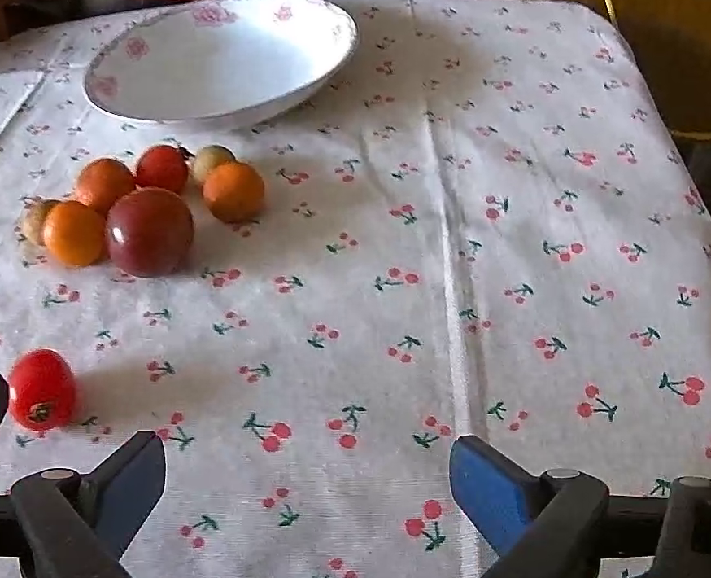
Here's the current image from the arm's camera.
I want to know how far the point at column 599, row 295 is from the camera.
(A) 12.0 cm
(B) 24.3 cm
(B)
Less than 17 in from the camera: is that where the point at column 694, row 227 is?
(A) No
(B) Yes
(B)
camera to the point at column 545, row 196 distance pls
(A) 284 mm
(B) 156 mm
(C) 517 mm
(A)
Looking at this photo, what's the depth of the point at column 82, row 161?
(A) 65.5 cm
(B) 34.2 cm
(B)
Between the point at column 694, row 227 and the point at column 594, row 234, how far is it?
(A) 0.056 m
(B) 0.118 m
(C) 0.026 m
(A)
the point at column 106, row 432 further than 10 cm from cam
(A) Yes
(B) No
(A)
